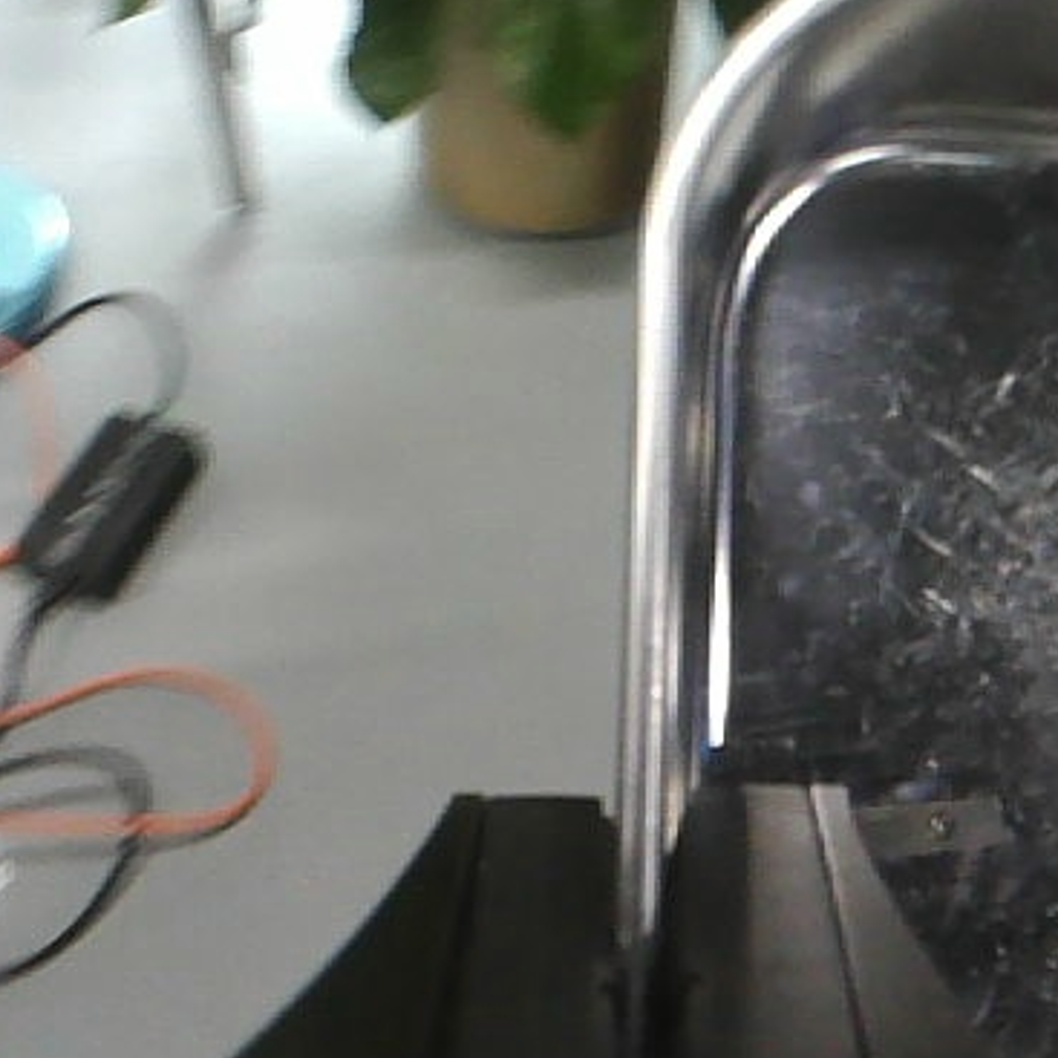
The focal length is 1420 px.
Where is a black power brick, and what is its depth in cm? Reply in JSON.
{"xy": [131, 474], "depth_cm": 131.0}
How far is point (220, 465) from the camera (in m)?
1.385
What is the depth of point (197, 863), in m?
1.159
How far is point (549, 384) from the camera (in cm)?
146.1
